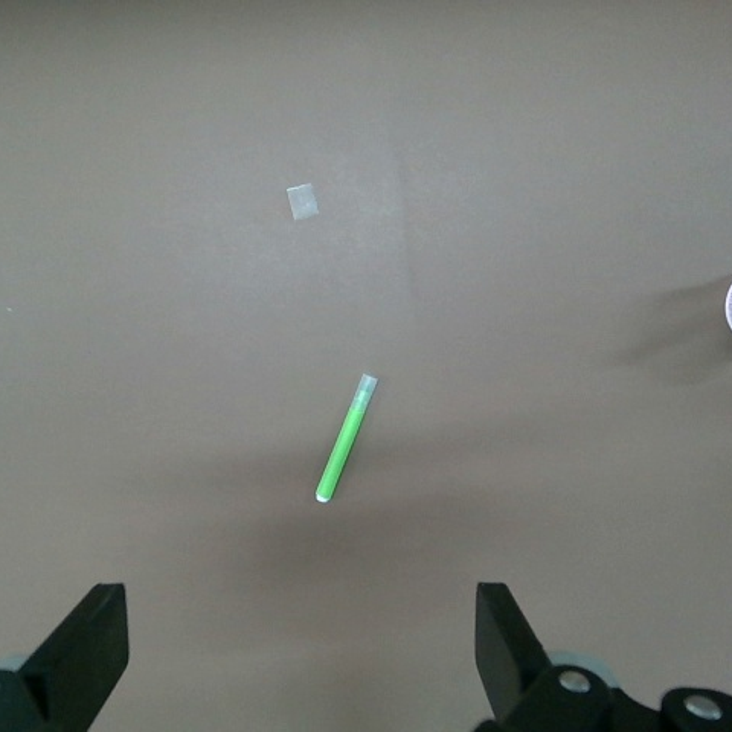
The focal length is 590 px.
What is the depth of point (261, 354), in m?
0.572
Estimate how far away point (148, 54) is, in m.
0.541
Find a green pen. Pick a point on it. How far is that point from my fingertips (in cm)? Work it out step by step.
Where the fingertips would meet: pixel (303, 596), depth ~ 16.4 cm
Green pen: pixel (357, 410), depth ~ 57.2 cm
Forward = object depth - fingertip depth = 57.2 - 16.4 = 40.8 cm
Right of the fingertips ~ 2.7 cm
Down from the fingertips ~ -2.5 cm
Total distance = sqrt(forward**2 + right**2 + down**2) = sqrt(40.8**2 + 2.7**2 + (-2.5)**2) = 41.0 cm
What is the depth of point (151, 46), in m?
0.540
